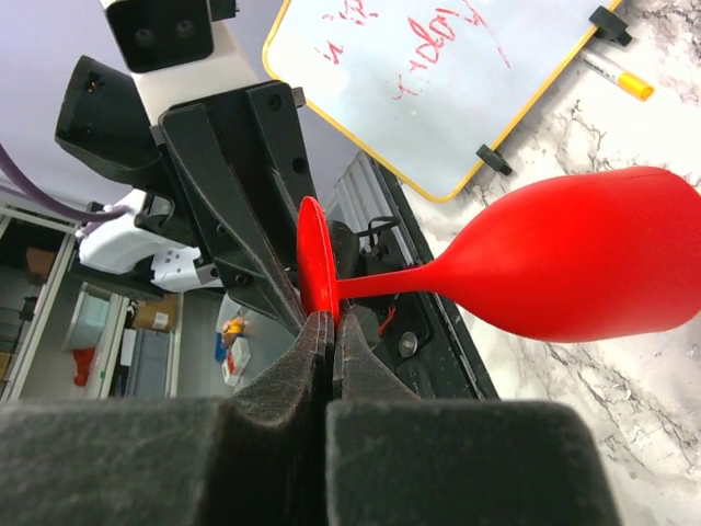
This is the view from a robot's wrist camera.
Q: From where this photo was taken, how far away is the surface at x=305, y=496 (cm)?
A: It's about 6.2 cm away.
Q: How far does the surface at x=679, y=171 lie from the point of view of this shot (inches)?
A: Estimated at 12.6 in.
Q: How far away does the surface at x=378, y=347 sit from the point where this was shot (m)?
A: Roughly 0.553 m.
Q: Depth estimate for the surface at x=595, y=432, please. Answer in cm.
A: 31.8 cm.
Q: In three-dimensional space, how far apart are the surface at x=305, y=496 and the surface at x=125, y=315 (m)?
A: That's roughly 2.624 m.
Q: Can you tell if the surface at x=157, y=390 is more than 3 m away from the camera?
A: No
